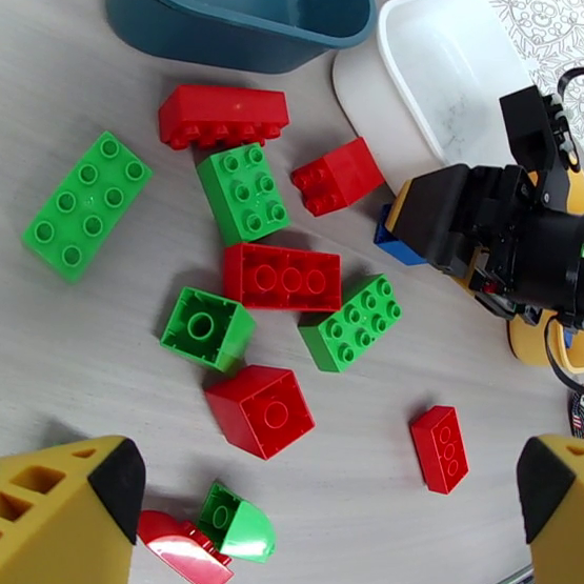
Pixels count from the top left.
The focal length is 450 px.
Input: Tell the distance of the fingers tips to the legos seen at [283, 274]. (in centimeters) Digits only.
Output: 14.7
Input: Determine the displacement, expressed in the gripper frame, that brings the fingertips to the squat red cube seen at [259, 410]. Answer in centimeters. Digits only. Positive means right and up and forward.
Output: [-2.7, -6.4, 8.1]
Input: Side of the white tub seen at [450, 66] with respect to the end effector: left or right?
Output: right
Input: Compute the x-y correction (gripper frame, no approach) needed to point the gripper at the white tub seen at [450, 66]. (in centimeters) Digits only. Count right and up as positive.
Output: [14.1, 7.2]
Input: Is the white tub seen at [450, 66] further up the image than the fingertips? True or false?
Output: True
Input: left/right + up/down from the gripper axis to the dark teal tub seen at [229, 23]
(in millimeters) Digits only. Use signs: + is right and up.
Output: [-40, 98]
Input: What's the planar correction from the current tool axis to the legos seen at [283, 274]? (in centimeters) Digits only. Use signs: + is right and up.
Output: [-1.8, -2.8]
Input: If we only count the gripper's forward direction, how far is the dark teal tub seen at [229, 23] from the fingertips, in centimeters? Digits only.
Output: 14.6
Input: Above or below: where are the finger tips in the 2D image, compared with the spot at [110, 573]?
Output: Above
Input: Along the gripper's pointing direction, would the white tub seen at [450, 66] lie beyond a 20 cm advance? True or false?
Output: True
